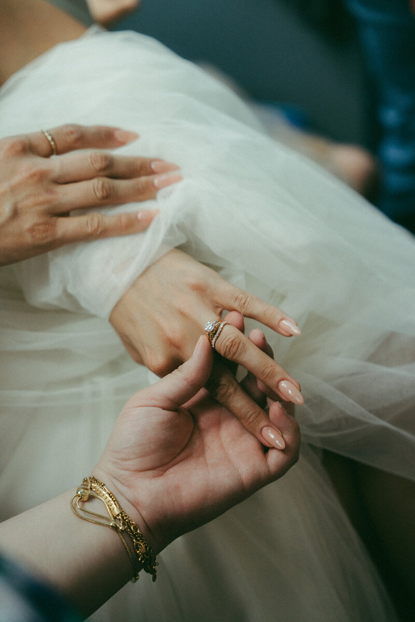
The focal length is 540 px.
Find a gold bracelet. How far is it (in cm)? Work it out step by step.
Position in the image: (115, 523)
Edges: (83, 480), (156, 577)
Size in pixels = √((156 − 83)² + (577 − 480)²) = 121 px
Physical size ≈ 6.2 cm
Distance = focal length × physical size ÷ size in pixels = 540 × 6.2 ÷ 121 = 27.7 cm
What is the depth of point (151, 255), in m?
0.334
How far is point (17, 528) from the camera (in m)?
0.262
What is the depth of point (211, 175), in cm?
34.1
